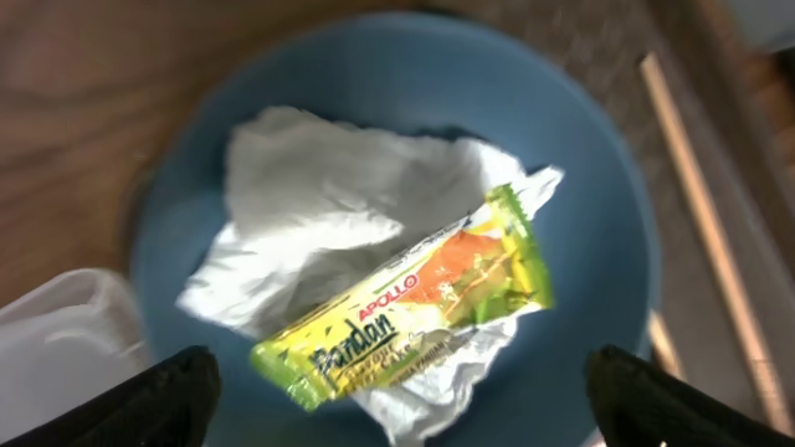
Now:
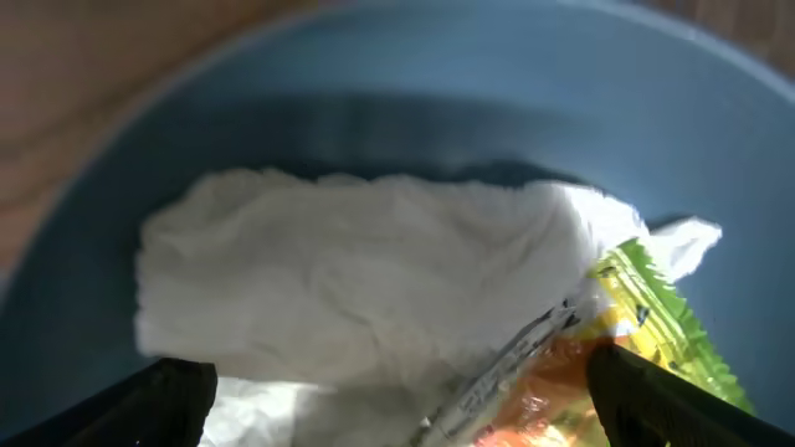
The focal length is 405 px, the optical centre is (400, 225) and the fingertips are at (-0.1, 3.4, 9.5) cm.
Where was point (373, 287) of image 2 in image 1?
[359, 188]
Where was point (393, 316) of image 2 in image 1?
[368, 208]
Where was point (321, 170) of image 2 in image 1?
[335, 117]
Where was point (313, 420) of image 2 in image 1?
[313, 268]
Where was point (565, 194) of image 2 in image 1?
[478, 148]
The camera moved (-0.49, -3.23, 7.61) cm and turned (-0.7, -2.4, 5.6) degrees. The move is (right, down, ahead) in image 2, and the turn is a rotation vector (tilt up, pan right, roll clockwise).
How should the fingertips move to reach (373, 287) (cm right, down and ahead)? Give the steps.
In image 1: (359, 188)
Lens distortion: small
With the camera's turn undone = (359, 188) rotated by (0.7, 2.4, -5.6) degrees = (372, 186)
Shift in y = 186 - 287 = -101 px
Pixels from centre = 186 - 225 = -39 px
Depth = (focal length × move down - pixels from centre × move ahead) / shift = (405 × (-3.23) - (-39) × 7.61) / (-101) = (-1308.15 - (-296.79)) / (-101) = -1011.36 / (-101) = 10.0 cm
Right of the camera = (x - centre x) × depth / focal length = (373 - 400) × 10.0 / 405 = -0.7 cm
Down from the camera = (y - centre y) × depth / focal length = (287 - 225) × 10.0 / 405 = 1.5 cm
Offset = (right, down, depth) - fingertips = (-0.7, 1.5, 10.0) - (-0.1, 3.4, 9.5) = (-0.6, -1.9, 0.5) cm
Would the fingertips close on that exact spot? maybe
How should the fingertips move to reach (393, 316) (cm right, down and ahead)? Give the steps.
In image 1: (368, 208)
Lens distortion: small
With the camera's turn undone = (368, 208) rotated by (0.7, 2.4, -5.6) degrees = (383, 205)
Shift in y = 205 - 316 = -111 px
Pixels from centre = 205 - 225 = -20 px
Depth = (focal length × move down - pixels from centre × move ahead) / shift = (405 × (-3.23) - (-20) × 7.61) / (-111) = (-1308.15 - (-152.2)) / (-111) = -1155.95 / (-111) = 10.4 cm
Right of the camera = (x - centre x) × depth / focal length = (393 - 400) × 10.4 / 405 = -0.2 cm
Down from the camera = (y - centre y) × depth / focal length = (316 - 225) × 10.4 / 405 = 2.3 cm
Offset = (right, down, depth) - fingertips = (-0.2, 2.3, 10.4) - (-0.1, 3.4, 9.5) = (-0.1, -1.1, 0.9) cm
Would the fingertips close on that exact spot? maybe
